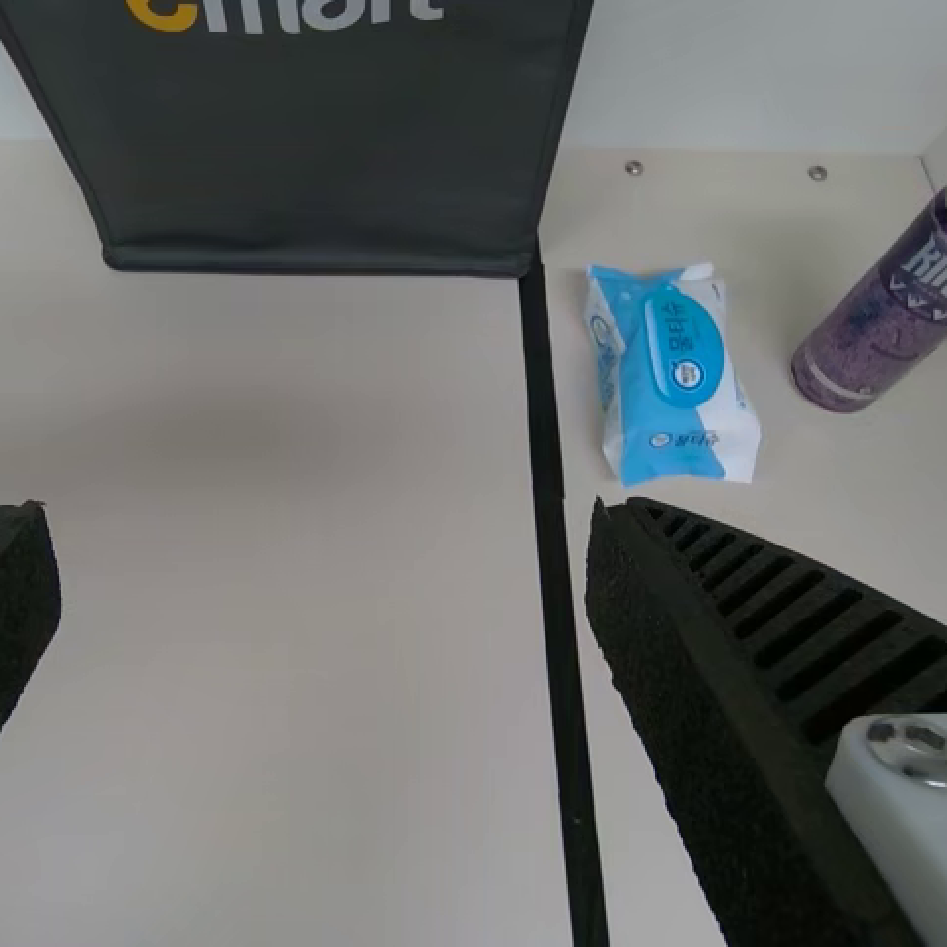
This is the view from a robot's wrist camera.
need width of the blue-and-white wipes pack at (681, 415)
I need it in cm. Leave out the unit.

7.3

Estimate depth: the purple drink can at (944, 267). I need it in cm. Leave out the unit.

38.0

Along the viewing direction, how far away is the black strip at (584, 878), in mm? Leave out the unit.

384

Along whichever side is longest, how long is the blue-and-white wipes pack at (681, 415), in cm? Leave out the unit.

12.3

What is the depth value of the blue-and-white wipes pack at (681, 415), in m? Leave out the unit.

0.441

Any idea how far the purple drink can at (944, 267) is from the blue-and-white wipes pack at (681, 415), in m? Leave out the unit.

0.142

